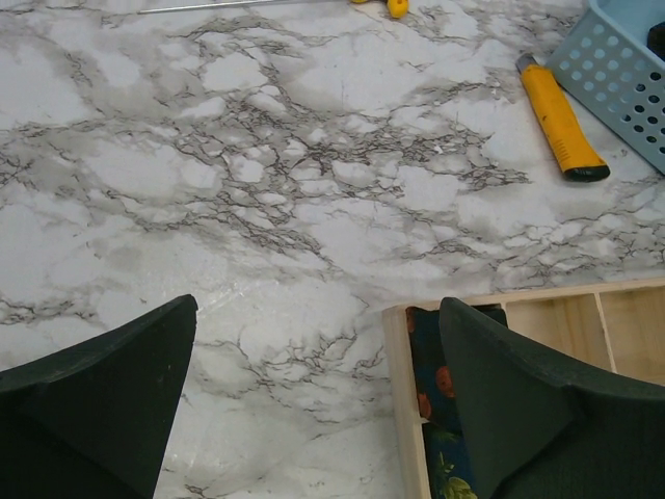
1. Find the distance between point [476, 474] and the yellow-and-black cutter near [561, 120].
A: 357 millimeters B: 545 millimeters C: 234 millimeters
A
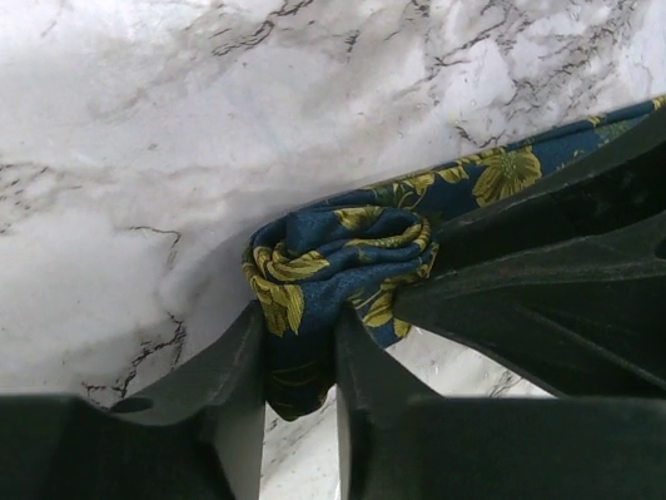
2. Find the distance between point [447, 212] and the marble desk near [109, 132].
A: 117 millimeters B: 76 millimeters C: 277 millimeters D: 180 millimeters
A
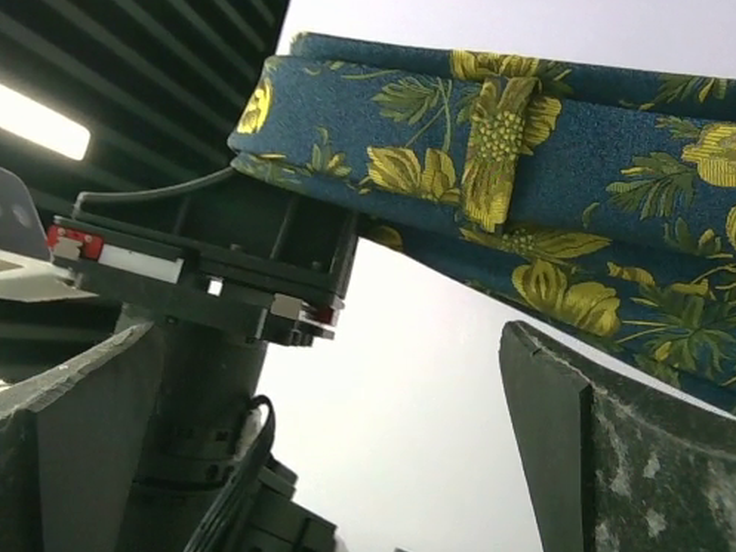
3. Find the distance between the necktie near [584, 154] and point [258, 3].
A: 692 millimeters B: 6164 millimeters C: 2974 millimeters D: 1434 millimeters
C
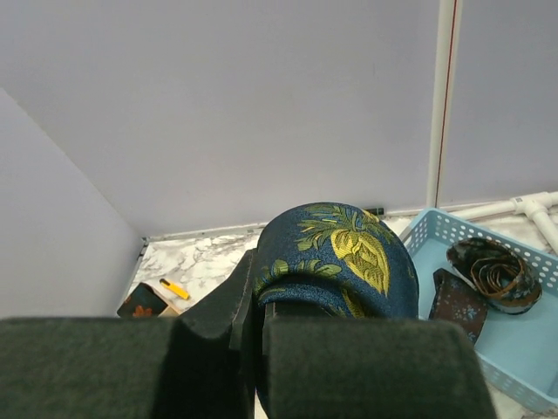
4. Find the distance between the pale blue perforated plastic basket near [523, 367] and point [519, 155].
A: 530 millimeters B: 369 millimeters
B
